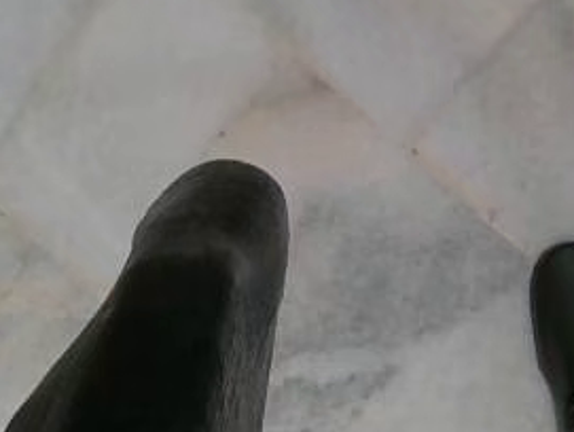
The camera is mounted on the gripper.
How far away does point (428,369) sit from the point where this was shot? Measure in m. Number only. 0.649
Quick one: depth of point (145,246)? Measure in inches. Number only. 3.7
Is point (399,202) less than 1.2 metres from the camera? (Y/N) Y
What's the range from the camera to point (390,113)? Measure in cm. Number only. 64.7
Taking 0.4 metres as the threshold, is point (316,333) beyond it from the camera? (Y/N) Y
